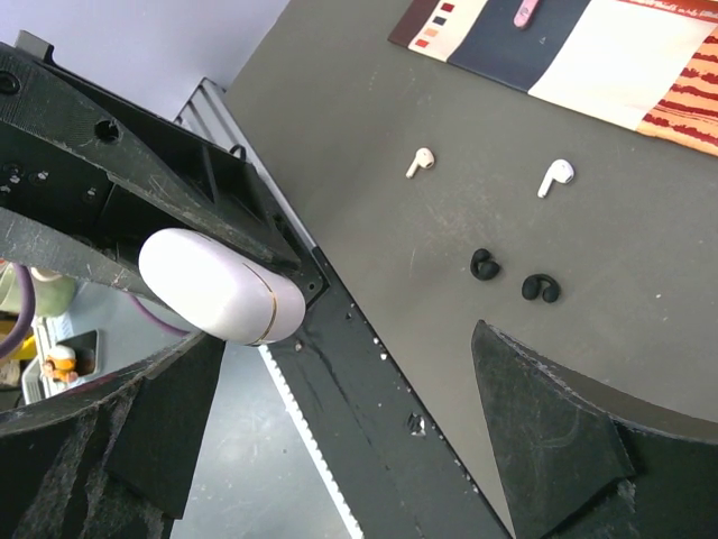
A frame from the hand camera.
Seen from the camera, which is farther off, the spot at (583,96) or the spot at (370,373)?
The spot at (370,373).

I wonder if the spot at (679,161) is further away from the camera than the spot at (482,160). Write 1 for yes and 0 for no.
0

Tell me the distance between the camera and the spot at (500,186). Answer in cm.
37.3 cm.

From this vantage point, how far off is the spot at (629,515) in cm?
6.6 cm.

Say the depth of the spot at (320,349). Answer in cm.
44.8 cm.

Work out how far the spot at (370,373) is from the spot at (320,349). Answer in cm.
6.4 cm.

